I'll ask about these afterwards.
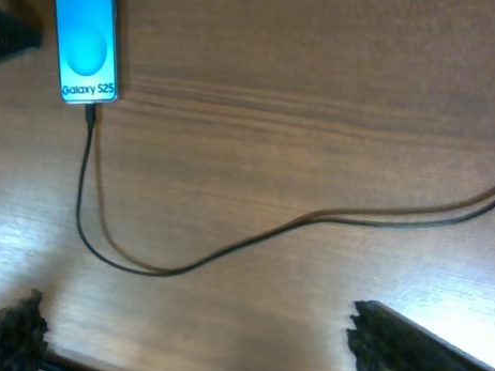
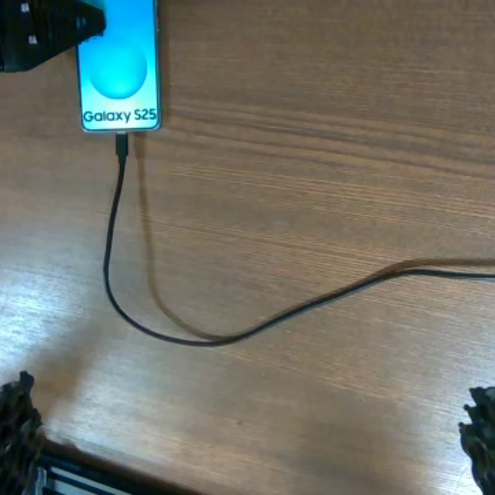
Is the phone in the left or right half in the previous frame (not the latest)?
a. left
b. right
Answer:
a
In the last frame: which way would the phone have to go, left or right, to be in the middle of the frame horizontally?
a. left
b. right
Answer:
b
